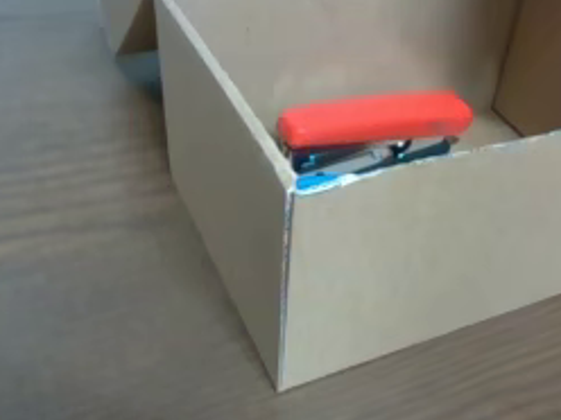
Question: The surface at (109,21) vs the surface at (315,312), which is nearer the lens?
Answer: surface at (315,312)

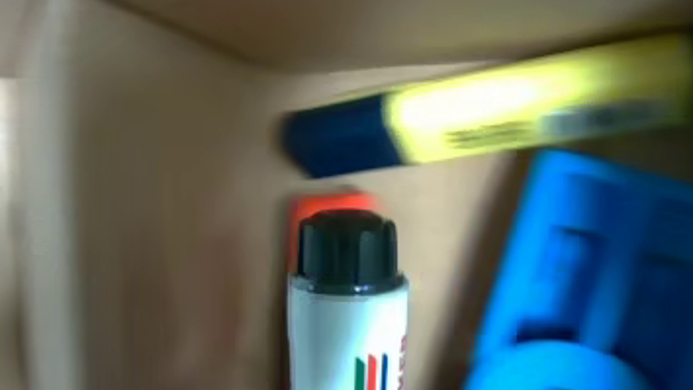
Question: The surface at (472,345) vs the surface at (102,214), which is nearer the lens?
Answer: surface at (102,214)

